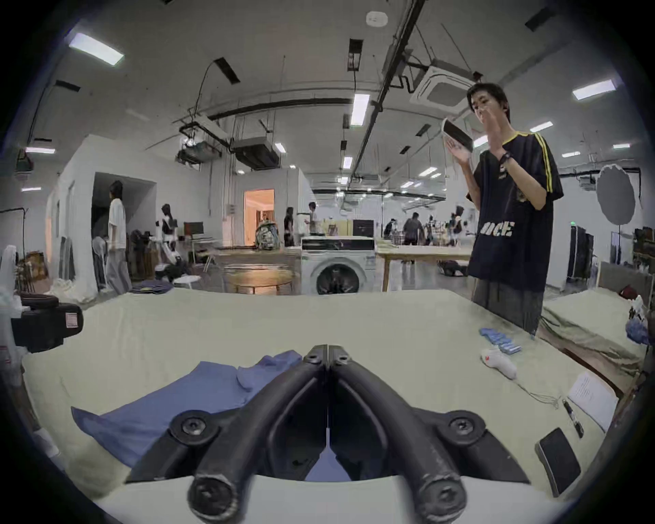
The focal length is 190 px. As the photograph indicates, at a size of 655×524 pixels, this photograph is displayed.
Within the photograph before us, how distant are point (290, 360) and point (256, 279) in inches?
59.10

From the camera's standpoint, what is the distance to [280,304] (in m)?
0.886

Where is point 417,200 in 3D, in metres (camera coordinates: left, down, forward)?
(-3.701, -2.535, 7.177)

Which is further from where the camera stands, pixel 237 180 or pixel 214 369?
pixel 237 180

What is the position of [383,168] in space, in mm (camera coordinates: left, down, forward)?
(-2406, -3995, 7468)

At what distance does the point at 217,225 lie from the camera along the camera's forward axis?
551.4cm

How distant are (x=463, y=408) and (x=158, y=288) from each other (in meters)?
1.410

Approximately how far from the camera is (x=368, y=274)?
59.94 inches

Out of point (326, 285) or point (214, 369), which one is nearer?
point (214, 369)

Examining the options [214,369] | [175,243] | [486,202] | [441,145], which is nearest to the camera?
[214,369]

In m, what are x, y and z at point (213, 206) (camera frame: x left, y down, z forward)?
(3.709, -1.802, 5.436)

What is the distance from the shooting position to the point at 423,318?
2.283 ft

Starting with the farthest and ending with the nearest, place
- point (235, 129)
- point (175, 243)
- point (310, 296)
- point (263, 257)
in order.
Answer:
point (235, 129) → point (175, 243) → point (263, 257) → point (310, 296)

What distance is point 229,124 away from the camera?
15.446ft

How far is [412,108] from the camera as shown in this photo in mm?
4604

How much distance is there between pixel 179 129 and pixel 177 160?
56.88 inches

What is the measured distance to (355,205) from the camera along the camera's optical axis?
763.8cm

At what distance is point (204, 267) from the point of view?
13.280 feet

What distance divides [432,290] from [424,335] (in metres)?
0.553

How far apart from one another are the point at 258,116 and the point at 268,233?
607.3 cm

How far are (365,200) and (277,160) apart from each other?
12.401ft

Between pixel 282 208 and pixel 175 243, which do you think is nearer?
pixel 175 243

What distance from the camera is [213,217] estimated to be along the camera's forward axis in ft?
17.961
